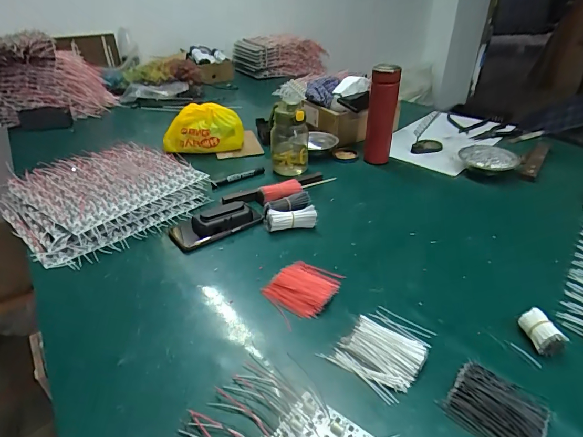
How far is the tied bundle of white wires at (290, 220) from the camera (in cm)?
68.4
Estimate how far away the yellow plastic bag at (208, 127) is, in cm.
96.3
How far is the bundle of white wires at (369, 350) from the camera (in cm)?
46.0
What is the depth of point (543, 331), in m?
0.45
